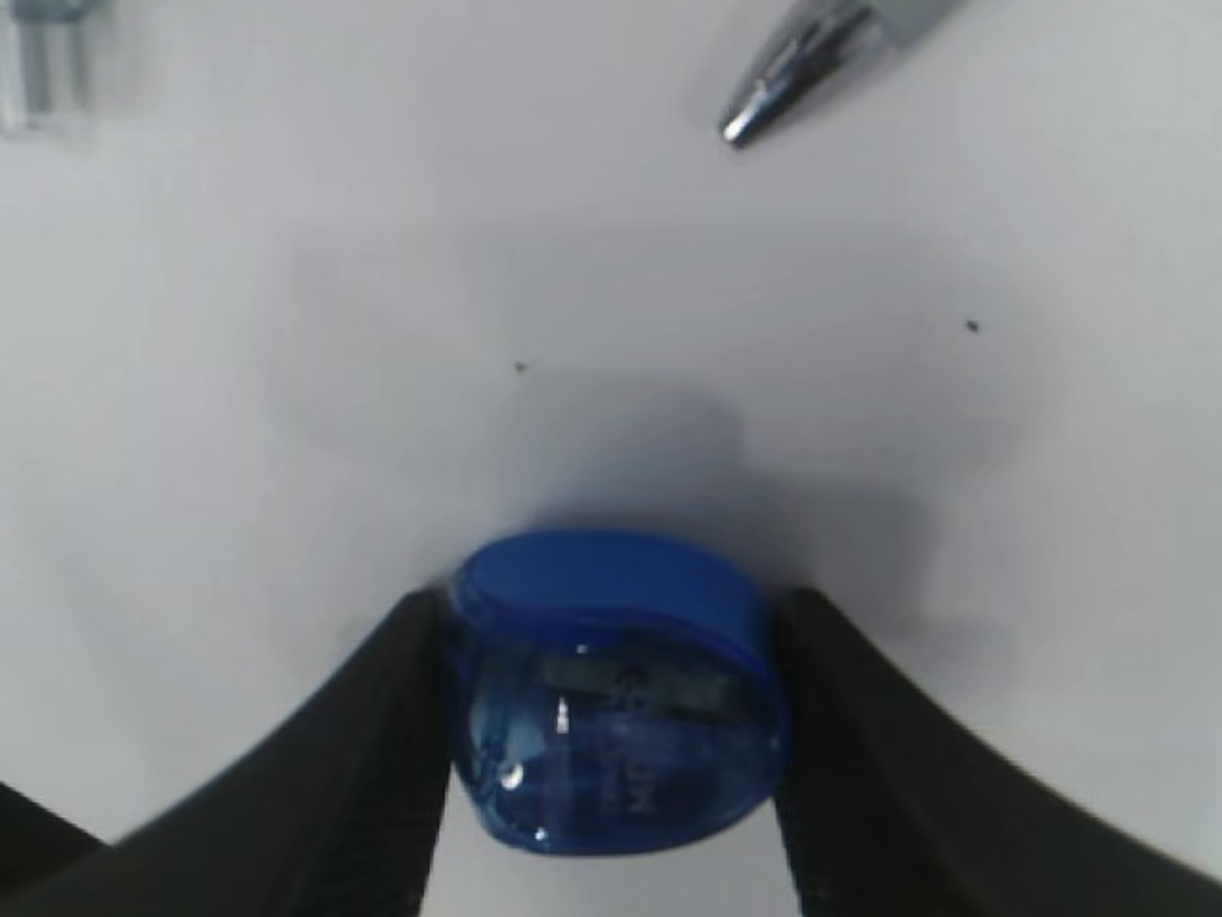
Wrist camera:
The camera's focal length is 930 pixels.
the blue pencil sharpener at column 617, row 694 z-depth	4.0 inches
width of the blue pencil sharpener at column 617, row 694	1.4 inches
